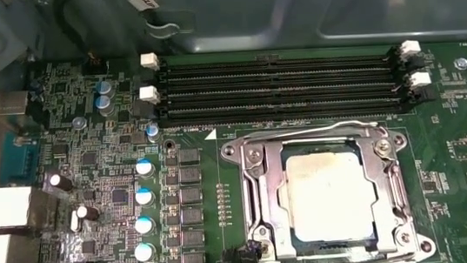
Query: the cpu at [330, 197], width
Result: 2.0 inches
Query: Quick one: depth of the cpu at [330, 197]?
Result: 6.9 inches
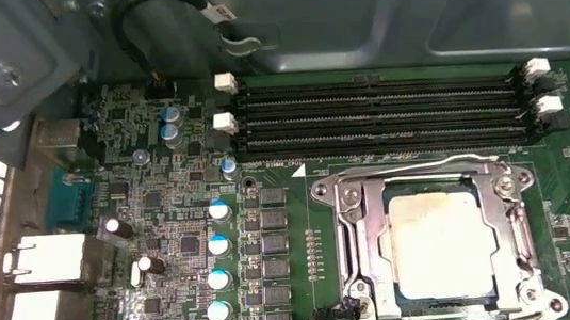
Query: Quick one: depth of the cpu at [443, 240]?
Result: 7.0 inches
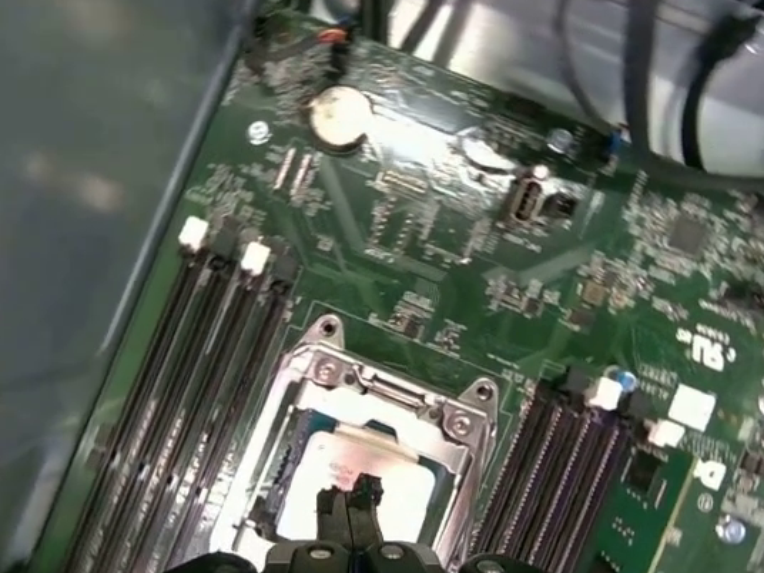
Query: Quick one: depth of the cpu at [402, 473]?
Result: 7.1 inches
